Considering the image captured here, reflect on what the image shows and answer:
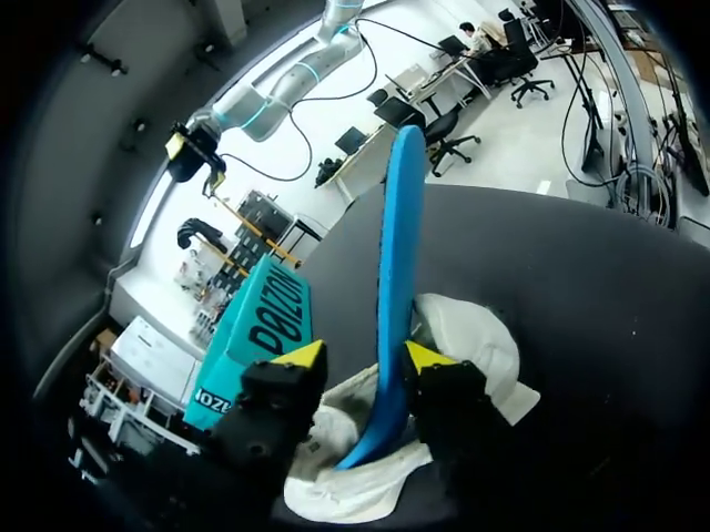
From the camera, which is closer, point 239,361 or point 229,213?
point 239,361

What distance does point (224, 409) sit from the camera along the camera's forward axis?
0.941 ft

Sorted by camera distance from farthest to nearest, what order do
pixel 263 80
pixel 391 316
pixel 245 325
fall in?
pixel 263 80
pixel 245 325
pixel 391 316

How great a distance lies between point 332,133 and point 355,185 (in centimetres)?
79.5

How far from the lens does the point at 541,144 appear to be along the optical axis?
122.7 centimetres

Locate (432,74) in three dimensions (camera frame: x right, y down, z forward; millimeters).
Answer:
(1171, -3021, 2760)

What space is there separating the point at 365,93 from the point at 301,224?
2.001 meters

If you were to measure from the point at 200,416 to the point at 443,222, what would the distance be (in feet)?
1.844

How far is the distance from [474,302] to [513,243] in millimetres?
83

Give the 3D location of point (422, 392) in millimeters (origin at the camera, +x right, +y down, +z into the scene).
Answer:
(21, 45, 69)

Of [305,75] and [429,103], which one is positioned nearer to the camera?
[305,75]

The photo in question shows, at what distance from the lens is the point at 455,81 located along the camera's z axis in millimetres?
2802

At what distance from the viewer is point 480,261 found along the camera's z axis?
25.2cm

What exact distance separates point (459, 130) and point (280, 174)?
2.422 m

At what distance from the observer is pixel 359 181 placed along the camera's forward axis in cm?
309.8

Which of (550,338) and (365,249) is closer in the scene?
(550,338)

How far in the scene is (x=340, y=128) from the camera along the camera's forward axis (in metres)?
2.682

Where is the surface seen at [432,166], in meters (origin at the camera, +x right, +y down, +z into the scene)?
(0.840, -1.096, 2.477)

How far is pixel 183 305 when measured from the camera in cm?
286.6

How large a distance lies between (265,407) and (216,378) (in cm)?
28.9

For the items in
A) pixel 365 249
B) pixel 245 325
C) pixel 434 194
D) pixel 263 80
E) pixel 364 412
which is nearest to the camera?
pixel 364 412

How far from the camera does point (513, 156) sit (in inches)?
57.22

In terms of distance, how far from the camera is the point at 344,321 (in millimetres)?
401
